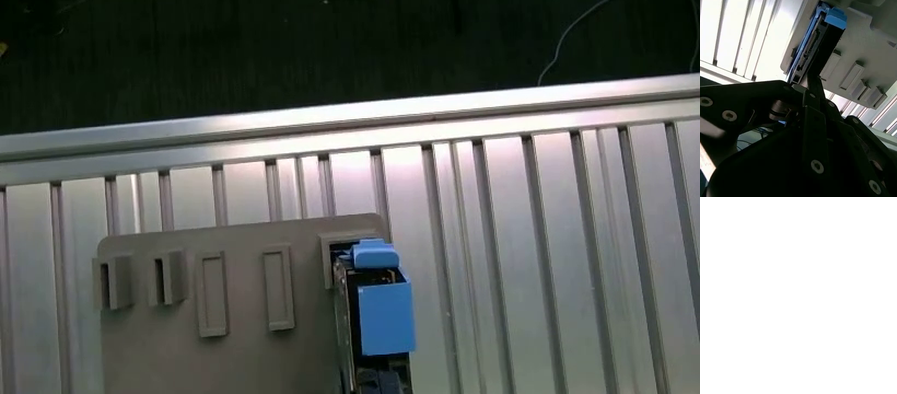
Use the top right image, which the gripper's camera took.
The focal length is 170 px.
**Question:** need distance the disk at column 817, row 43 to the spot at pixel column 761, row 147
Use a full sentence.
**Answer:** Going straight from the disk at column 817, row 43 to the spot at pixel column 761, row 147 covers 0.103 meters.

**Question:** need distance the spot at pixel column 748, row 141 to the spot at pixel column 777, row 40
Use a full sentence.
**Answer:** Going straight from the spot at pixel column 748, row 141 to the spot at pixel column 777, row 40 covers 1.280 meters.

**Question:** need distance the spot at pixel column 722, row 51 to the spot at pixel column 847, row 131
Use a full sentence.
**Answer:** Going straight from the spot at pixel column 722, row 51 to the spot at pixel column 847, row 131 covers 0.298 meters.

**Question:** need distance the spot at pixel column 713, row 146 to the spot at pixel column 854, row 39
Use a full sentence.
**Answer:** Going straight from the spot at pixel column 713, row 146 to the spot at pixel column 854, row 39 covers 0.270 meters.

